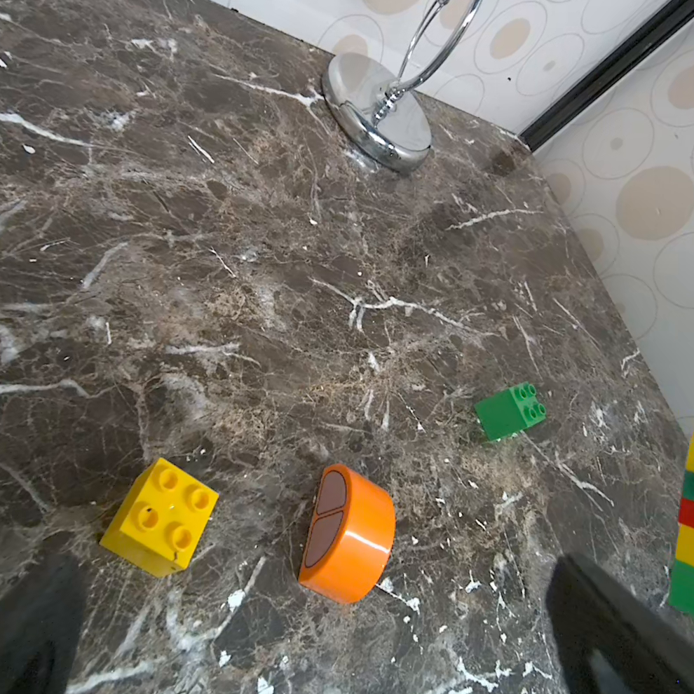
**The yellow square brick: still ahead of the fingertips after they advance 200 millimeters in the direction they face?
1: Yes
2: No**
2

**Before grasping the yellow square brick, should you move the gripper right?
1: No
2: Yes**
1

